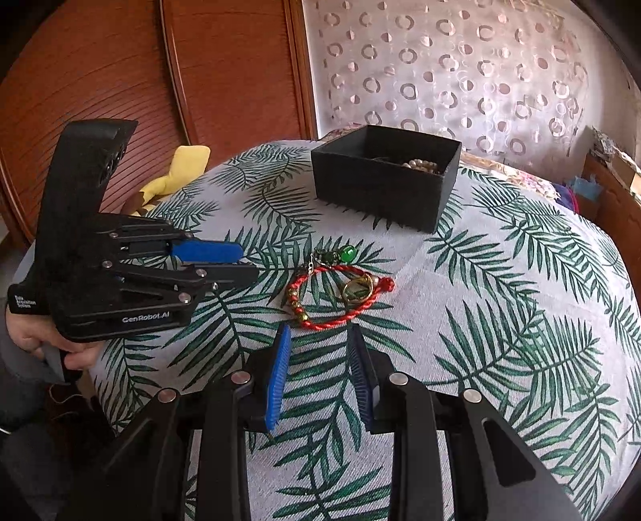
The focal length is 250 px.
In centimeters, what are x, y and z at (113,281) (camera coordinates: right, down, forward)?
(-10.6, 0.6, 9.5)

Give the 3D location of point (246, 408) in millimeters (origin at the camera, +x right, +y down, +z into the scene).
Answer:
(-22, 41, 62)

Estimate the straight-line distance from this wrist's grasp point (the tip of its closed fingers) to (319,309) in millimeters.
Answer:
34

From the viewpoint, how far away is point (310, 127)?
4.358 feet

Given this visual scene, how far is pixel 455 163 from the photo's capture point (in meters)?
0.204

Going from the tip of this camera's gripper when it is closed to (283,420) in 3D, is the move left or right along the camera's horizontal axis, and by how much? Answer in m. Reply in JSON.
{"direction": "left", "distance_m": 0.020}

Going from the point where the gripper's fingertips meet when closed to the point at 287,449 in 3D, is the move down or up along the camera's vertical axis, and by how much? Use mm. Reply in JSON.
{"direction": "down", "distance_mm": 55}

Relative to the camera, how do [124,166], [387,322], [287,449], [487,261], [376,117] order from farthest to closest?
[376,117] → [124,166] → [487,261] → [387,322] → [287,449]

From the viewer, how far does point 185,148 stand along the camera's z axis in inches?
20.38

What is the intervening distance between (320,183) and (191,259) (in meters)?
0.144

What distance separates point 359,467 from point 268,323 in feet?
0.346

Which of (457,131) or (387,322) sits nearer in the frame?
(387,322)

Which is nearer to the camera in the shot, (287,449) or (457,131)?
(287,449)

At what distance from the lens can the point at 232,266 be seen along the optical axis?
163 mm

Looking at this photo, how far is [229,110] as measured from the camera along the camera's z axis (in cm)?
83.2

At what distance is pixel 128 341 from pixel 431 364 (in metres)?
0.225

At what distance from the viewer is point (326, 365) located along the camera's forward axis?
13.3 centimetres

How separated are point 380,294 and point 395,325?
27 mm

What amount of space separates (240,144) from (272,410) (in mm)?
1133

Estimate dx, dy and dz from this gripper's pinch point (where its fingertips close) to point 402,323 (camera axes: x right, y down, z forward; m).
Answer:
(0.051, -0.003, 0.017)

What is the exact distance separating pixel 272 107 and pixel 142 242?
1.183m

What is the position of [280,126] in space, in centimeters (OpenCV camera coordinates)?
(-20.2, -75.0, 112.0)

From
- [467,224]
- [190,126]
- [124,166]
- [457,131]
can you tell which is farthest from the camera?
[457,131]

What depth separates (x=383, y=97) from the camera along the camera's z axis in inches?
65.09

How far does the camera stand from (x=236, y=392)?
0.216 feet

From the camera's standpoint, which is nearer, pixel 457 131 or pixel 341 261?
pixel 341 261

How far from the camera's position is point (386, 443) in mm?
97
